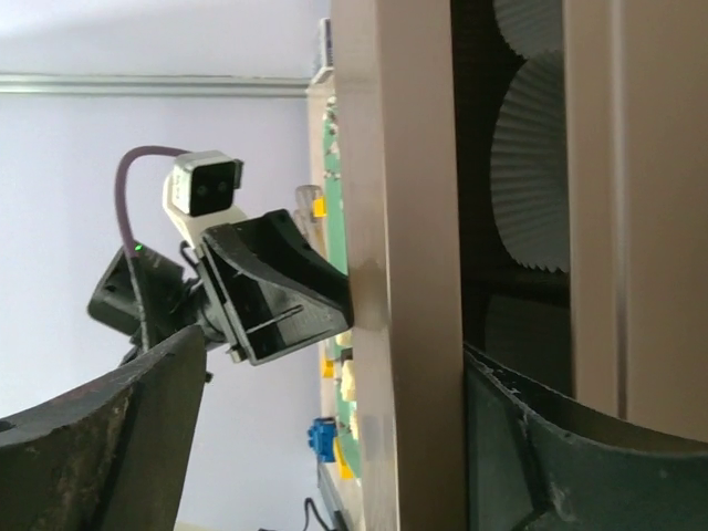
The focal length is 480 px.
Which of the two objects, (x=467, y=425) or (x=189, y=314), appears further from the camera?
(x=189, y=314)

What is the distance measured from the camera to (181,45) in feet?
2.458

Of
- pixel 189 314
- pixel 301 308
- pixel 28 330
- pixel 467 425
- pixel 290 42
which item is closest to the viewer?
pixel 467 425

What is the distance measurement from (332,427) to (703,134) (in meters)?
0.678

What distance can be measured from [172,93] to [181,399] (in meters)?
0.891

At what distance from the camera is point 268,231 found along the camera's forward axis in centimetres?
35.5

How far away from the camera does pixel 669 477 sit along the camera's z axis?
0.048 meters

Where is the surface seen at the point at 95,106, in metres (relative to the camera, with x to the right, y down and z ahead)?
(-0.478, -0.293, 0.855)

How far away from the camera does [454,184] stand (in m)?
0.107

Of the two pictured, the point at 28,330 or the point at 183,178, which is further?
the point at 28,330

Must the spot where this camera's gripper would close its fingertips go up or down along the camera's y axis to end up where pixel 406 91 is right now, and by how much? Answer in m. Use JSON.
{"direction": "up", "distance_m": 0.059}

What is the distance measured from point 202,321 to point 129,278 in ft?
0.214

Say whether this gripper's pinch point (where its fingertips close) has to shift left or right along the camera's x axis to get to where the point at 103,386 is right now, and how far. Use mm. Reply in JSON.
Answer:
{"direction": "left", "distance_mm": 38}

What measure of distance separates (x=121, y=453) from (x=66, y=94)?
964mm

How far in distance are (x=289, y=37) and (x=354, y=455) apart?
61.7 cm

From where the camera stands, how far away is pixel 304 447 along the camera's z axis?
0.955 meters

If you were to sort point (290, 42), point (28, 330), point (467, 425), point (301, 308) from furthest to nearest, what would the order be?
point (28, 330), point (290, 42), point (301, 308), point (467, 425)

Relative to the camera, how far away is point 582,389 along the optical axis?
0.122 metres

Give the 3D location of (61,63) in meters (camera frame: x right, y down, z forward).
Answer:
(-0.503, -0.347, 0.791)

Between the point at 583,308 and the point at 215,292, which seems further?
the point at 215,292

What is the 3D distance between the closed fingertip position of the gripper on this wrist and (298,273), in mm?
192

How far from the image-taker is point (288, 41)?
2.484 feet

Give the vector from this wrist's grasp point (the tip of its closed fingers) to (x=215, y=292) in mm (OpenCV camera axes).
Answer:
(-86, -2, 184)

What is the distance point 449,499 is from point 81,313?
911 mm

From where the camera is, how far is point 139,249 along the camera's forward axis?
1.215 feet

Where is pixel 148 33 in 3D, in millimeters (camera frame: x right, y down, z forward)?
(-311, -350, 704)

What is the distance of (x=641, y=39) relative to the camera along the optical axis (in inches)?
4.60
